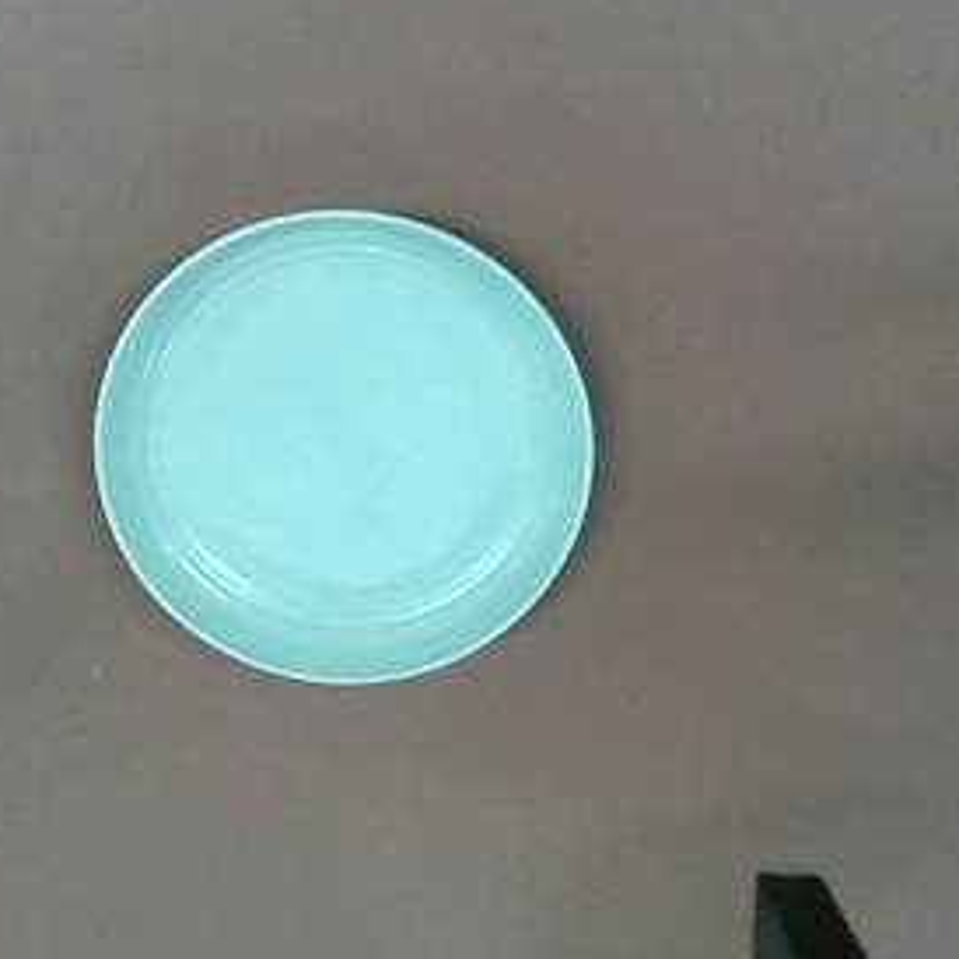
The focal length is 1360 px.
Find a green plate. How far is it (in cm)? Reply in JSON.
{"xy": [348, 414], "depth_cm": 55.7}
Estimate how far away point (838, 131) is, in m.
0.528
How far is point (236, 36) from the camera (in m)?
0.518
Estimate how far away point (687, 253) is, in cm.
54.2
